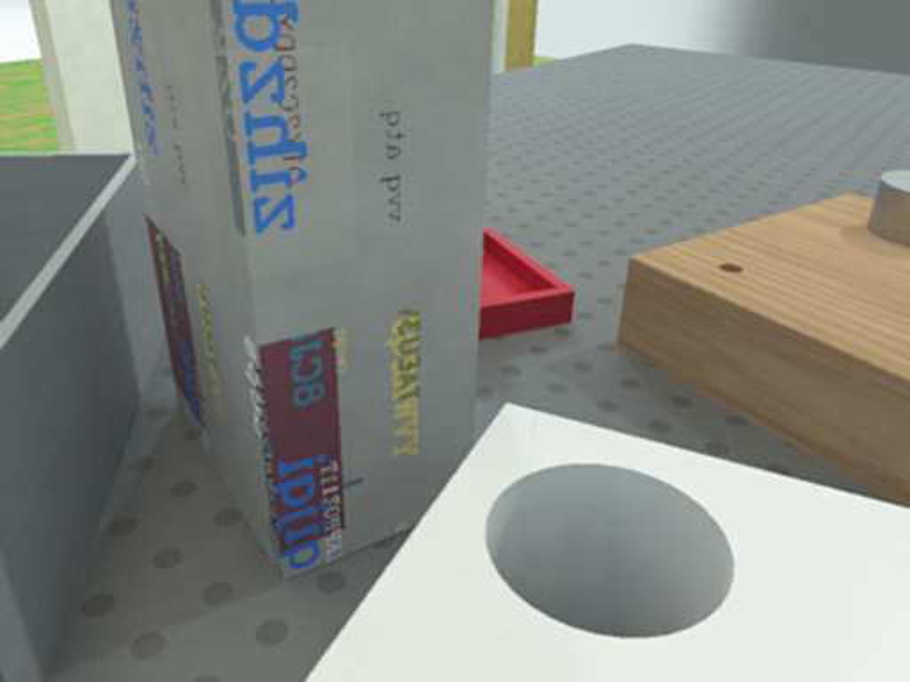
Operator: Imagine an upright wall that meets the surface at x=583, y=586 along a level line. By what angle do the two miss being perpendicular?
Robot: 90 deg
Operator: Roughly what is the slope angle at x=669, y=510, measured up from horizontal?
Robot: 90 deg
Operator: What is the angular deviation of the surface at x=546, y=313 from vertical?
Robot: 0 deg
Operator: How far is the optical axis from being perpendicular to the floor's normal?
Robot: 29 deg
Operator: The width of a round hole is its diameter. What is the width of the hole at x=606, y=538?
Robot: 0.040 m
